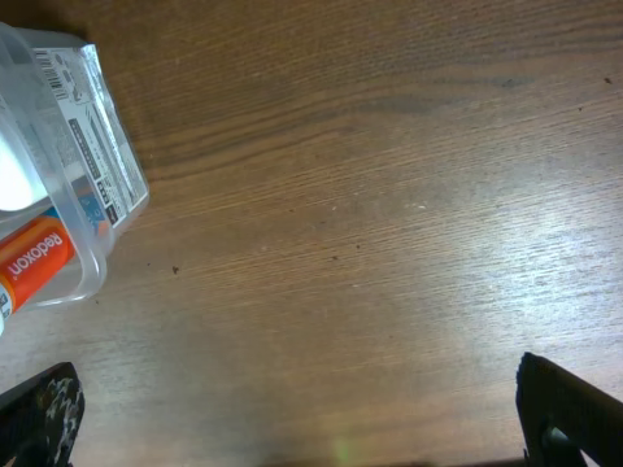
Aligning the TCP with the container @ (1, 144) requires a shift to the left.
The gripper's vertical error to the container @ (1, 144), expressed in its own frame, is 33 mm up.
The container @ (1, 144) lies ahead of the gripper tips, along the gripper axis, by 98 mm.
